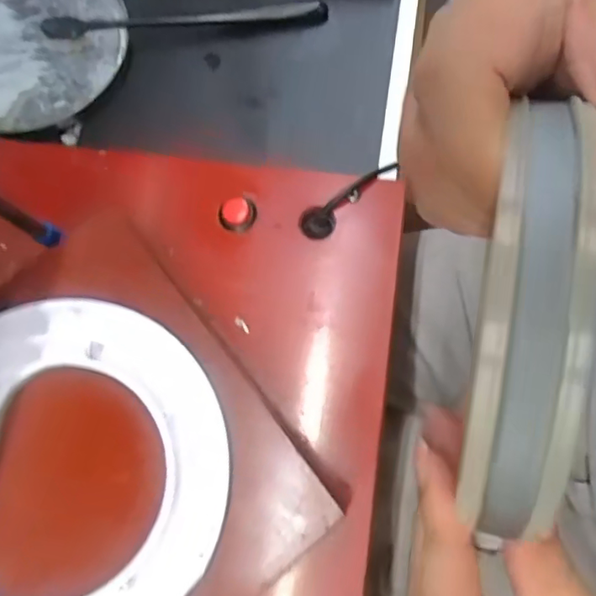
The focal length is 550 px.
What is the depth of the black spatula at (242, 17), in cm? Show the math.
Edges: (40, 29), (328, 12)
Actual size ~ 18.0 cm
Size in pixels = sqrt((328 - 40)**2 + (29 - 12)**2) = 289 px
Depth = focal length * actual size / size in pixels = 550 * 18.0 / 289 = 34.3 cm
